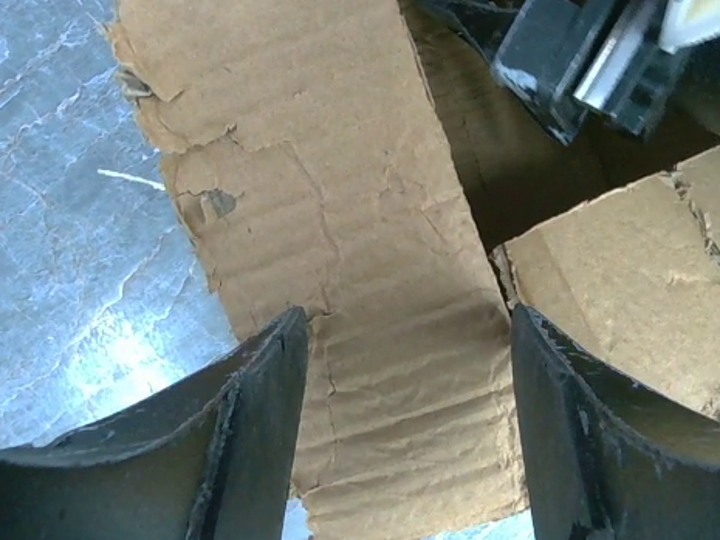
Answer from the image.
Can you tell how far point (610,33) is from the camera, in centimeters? Close to 12.6 cm.
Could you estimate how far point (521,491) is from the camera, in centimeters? Somewhere near 15.7 cm.
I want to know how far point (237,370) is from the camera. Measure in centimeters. I'd estimate 10.7 cm.
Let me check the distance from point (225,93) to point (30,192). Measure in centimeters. About 17.8 cm apart.
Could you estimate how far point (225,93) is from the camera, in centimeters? 15.1 cm, roughly.
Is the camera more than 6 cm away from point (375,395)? Yep
